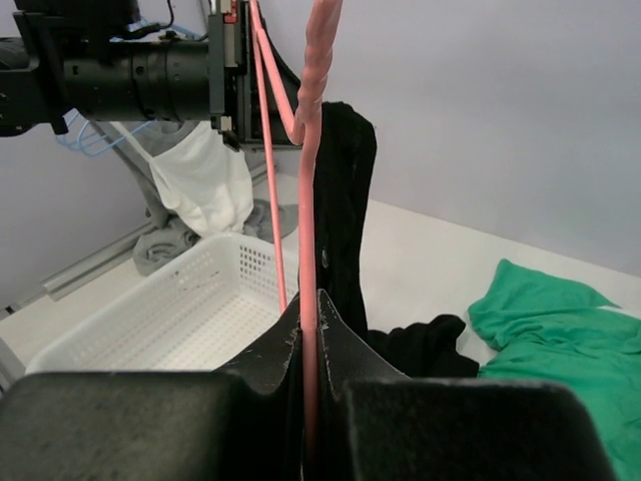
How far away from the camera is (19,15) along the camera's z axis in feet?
0.824

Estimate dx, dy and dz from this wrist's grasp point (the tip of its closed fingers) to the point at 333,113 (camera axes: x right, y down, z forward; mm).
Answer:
(13, -115, 138)

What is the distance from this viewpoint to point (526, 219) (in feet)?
2.367

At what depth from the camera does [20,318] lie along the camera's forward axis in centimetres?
69.6

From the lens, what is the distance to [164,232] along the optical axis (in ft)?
2.542

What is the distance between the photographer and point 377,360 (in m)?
0.087

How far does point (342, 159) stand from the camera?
295mm

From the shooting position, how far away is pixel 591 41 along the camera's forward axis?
20.90 inches

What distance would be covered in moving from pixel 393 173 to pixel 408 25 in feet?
0.949

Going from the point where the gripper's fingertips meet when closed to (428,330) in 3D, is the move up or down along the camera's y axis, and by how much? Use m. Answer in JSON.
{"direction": "down", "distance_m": 0.094}

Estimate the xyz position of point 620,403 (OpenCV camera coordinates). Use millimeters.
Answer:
(315, 167, 407)

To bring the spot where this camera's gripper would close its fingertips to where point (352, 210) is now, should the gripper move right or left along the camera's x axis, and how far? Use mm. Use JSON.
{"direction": "right", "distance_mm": 28}

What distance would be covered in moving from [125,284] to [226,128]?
23.48 inches

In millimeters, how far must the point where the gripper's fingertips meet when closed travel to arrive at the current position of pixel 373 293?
539

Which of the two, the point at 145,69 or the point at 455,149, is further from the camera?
the point at 455,149

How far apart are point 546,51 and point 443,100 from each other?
0.174 meters

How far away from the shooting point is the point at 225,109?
26.6 centimetres

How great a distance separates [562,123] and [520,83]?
90mm

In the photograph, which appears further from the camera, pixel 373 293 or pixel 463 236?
pixel 463 236

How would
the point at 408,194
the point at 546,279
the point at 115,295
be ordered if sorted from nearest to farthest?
1. the point at 546,279
2. the point at 115,295
3. the point at 408,194

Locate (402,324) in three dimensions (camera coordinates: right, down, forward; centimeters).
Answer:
(12.8, 12.5, 61.4)

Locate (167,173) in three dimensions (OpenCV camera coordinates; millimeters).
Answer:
(-263, -121, 673)

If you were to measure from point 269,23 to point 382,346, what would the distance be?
2.324ft

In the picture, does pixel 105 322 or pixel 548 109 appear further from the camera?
pixel 548 109

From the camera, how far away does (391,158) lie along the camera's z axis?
2.729 ft

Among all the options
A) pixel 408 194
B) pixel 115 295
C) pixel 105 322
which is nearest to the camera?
pixel 105 322

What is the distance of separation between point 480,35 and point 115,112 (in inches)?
22.11
